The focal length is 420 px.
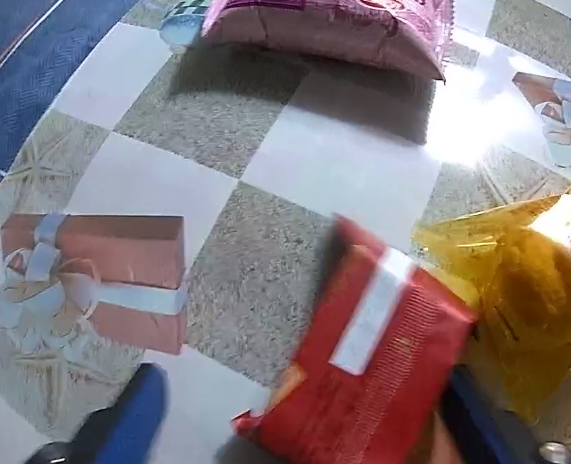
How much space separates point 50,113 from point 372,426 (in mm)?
194

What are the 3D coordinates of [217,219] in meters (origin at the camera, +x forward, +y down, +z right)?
(0.147, -0.004, -0.024)

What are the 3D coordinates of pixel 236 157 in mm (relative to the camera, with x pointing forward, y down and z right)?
(155, -28, -19)

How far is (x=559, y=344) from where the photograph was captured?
9.4 cm

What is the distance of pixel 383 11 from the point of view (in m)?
0.135

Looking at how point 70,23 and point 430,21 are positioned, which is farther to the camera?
point 70,23

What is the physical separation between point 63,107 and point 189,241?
10.5 centimetres

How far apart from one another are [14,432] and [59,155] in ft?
0.395

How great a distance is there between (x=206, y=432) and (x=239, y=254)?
0.061 m

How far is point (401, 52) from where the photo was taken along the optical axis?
0.456ft

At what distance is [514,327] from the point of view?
99mm

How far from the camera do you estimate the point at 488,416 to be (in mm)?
79

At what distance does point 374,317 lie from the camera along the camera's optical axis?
0.105 metres

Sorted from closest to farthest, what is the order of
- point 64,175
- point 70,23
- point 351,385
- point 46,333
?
point 351,385 → point 46,333 → point 64,175 → point 70,23

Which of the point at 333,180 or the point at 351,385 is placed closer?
the point at 351,385

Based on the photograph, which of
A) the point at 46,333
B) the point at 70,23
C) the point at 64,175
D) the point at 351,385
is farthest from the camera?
the point at 70,23

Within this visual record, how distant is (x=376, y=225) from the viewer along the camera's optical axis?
0.463 feet

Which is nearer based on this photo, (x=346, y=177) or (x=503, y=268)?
(x=503, y=268)

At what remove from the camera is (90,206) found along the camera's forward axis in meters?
0.155

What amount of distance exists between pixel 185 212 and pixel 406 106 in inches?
3.80

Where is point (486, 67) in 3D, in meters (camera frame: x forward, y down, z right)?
(0.164, -0.077, 0.091)

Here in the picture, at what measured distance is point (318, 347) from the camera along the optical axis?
0.105 meters

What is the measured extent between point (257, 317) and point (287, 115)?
0.080 meters
